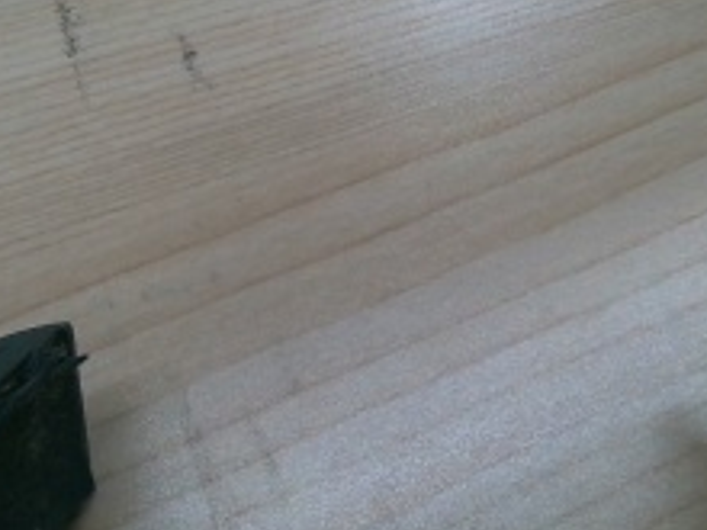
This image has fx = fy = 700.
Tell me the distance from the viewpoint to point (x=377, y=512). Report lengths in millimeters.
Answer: Estimated at 93 mm.
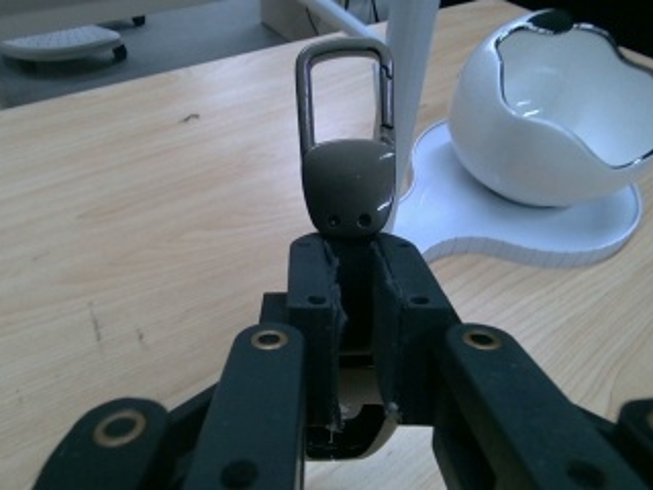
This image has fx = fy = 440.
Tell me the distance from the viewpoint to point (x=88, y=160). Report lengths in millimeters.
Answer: Estimated at 351 mm.
